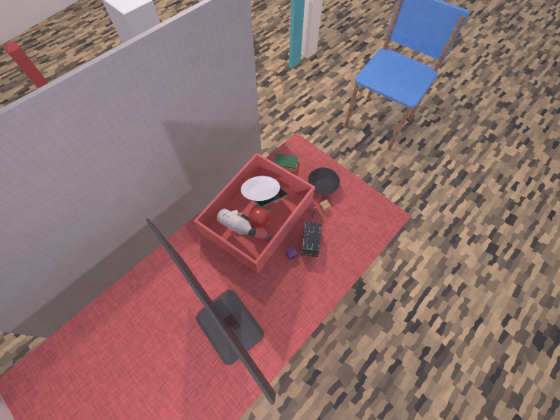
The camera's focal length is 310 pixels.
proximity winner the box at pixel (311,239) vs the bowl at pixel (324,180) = The box
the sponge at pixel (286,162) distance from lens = 5 feet
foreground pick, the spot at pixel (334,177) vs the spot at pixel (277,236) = The spot at pixel (277,236)
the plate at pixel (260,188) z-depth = 4 feet
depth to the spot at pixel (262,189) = 4 feet
